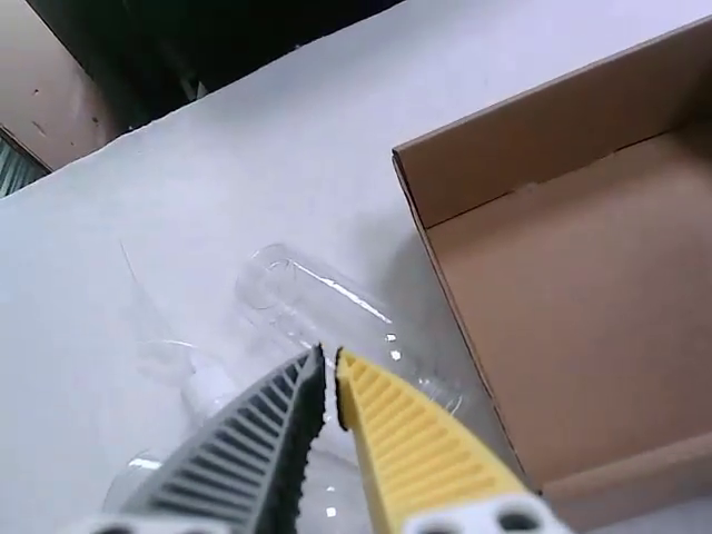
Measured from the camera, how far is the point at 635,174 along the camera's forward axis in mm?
242

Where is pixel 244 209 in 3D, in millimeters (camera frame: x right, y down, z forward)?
(-77, -41, 343)

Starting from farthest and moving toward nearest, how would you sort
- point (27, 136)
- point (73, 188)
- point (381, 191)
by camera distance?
point (27, 136)
point (73, 188)
point (381, 191)

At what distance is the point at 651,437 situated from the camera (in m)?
0.171

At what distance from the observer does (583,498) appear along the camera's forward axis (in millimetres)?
136

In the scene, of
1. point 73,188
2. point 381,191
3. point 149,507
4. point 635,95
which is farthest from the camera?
point 73,188

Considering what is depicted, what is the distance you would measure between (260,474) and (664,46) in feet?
0.748

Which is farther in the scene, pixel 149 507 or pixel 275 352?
pixel 275 352

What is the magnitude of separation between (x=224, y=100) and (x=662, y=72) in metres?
0.345

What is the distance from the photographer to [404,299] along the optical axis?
0.250 metres

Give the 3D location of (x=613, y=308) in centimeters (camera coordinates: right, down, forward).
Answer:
(10.4, 1.6, 20.4)

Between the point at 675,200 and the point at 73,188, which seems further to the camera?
the point at 73,188

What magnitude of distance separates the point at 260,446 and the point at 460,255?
170mm

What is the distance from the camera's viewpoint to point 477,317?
0.723ft

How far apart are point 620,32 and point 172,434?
365mm

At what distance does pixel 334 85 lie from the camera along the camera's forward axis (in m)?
0.407

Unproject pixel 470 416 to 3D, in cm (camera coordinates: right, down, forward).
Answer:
(4.5, 5.9, 20.0)

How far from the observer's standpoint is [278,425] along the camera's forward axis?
99 millimetres

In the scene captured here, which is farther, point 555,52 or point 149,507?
point 555,52

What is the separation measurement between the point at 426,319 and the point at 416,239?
2.21 inches

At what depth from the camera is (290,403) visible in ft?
0.345

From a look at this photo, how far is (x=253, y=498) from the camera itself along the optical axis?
0.082 m
